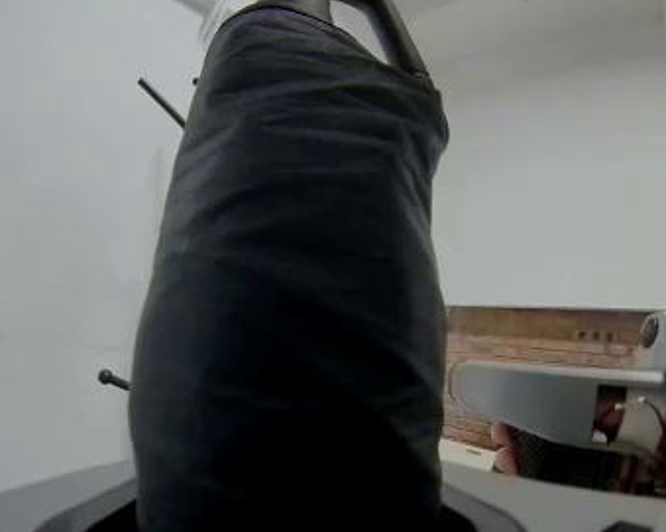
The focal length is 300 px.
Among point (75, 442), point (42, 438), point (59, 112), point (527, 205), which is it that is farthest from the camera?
point (527, 205)

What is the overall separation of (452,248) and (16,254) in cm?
189.1

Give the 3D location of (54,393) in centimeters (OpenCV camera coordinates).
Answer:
(-59.7, 26.9, 43.1)

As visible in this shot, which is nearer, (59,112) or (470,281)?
(59,112)

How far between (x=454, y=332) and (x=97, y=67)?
6.490 feet

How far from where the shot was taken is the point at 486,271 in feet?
5.248

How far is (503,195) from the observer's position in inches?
65.93

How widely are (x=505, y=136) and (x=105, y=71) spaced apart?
2.093 metres

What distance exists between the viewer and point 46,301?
454 millimetres

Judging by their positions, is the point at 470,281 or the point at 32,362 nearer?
the point at 32,362

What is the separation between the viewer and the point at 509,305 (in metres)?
1.494

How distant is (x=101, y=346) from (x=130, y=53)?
2.740 feet

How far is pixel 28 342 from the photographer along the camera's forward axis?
410mm

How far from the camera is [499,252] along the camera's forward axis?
62.71 inches

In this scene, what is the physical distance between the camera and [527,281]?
4.877 ft

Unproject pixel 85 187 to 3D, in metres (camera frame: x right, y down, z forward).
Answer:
(-0.573, -0.205, 0.549)

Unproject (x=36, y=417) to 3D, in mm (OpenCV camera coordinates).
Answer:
(-625, 316, 389)

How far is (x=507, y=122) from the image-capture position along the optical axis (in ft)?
5.887

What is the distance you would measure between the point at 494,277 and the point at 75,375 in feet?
5.982

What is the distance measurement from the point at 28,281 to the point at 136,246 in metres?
0.269

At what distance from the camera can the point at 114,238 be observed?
59.7 cm

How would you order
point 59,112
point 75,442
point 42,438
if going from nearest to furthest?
point 42,438 → point 75,442 → point 59,112
